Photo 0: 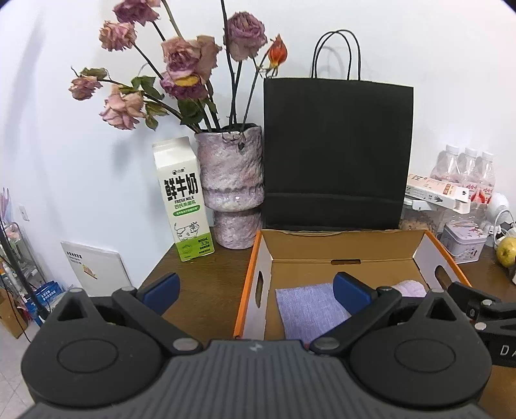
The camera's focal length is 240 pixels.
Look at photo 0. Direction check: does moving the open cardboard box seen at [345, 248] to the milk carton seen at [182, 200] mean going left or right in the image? Left
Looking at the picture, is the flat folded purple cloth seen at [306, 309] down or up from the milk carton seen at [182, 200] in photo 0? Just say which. Down
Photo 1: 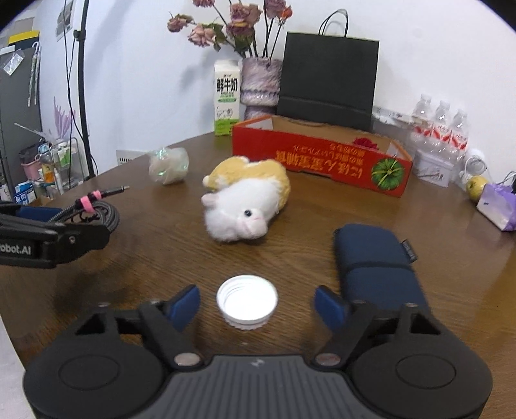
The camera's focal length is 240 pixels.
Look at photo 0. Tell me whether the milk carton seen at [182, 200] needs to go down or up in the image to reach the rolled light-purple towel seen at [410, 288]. Down
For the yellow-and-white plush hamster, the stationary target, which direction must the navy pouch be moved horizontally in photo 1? Left
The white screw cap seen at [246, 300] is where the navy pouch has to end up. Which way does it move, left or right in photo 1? Left
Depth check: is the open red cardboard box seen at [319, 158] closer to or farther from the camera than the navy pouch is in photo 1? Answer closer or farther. Farther
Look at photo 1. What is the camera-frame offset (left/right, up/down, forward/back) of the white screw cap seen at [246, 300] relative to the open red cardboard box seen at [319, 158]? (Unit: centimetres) Left by 11 cm, down by 17 cm and back by 23 cm
